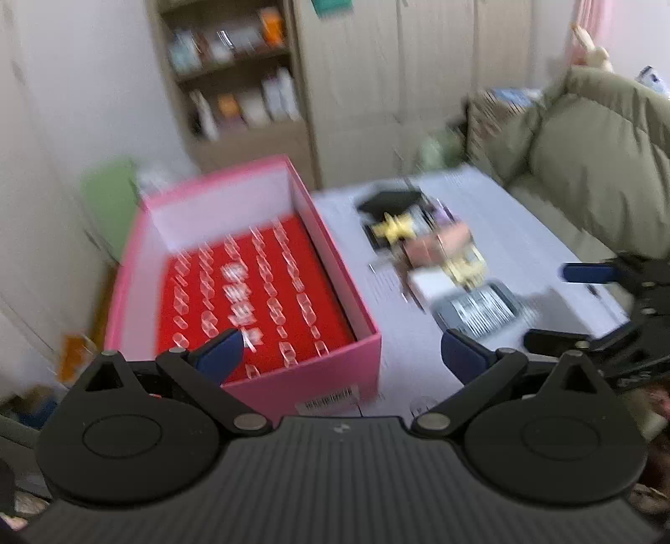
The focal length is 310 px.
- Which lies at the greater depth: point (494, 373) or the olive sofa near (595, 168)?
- the olive sofa near (595, 168)
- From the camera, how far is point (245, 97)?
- about 110.1 cm
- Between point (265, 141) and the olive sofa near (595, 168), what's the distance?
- about 110.5 cm
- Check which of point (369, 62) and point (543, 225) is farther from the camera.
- point (369, 62)
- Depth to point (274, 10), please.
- about 92.7 cm
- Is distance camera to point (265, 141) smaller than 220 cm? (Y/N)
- Y
